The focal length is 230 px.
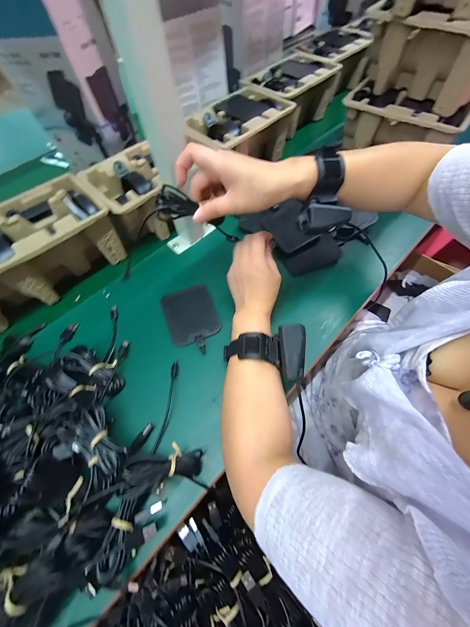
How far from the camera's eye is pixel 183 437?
0.31 metres

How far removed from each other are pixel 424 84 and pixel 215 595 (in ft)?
2.90

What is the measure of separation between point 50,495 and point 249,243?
366 millimetres

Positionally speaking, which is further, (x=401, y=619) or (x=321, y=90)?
(x=321, y=90)

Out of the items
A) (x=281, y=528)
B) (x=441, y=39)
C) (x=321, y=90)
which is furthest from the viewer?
(x=321, y=90)

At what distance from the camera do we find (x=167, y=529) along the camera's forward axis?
262 mm

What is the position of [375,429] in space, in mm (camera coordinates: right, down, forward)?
(136, 112, 225)

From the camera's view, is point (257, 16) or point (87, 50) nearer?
point (87, 50)

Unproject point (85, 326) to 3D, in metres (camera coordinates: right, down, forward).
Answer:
(-0.244, 0.022, 0.383)

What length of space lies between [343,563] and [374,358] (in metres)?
0.19

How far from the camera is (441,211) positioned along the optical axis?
273 millimetres

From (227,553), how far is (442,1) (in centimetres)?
87.9

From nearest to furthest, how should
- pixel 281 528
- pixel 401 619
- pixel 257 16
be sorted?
pixel 401 619 → pixel 281 528 → pixel 257 16

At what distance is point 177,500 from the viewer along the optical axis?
27.4 cm

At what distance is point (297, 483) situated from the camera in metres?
0.20

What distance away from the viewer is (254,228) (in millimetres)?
452

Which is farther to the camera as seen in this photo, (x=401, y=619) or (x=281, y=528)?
(x=281, y=528)

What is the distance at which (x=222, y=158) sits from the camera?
0.814 ft

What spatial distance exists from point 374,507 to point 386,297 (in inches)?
34.37

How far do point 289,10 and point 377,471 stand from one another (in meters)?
1.47

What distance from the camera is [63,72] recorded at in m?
0.41

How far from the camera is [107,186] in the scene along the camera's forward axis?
0.44m

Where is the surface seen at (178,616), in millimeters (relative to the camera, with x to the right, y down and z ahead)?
(-65, 348, 270)
